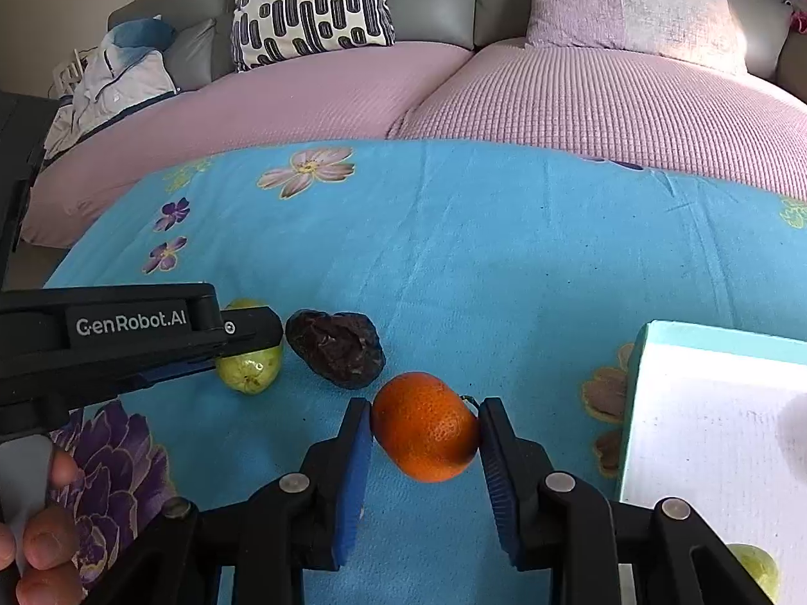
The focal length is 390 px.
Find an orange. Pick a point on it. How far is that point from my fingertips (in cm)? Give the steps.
Where the fingertips would meet: pixel (424, 416), depth: about 12.9 cm
Orange: pixel (421, 421), depth: about 10.9 cm
Ahead = object depth - fingertip depth = 10.9 - 12.9 = -2.0 cm
Right of the fingertips: about -0.1 cm
Down from the fingertips: about -0.4 cm
Straight-line distance = sqrt(ahead^2 + right^2 + down^2) = sqrt((-2.0)^2 + (-0.1)^2 + (-0.4)^2) = 2.0 cm
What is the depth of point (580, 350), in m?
0.169
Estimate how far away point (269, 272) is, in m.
0.232
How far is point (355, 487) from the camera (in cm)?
8.8
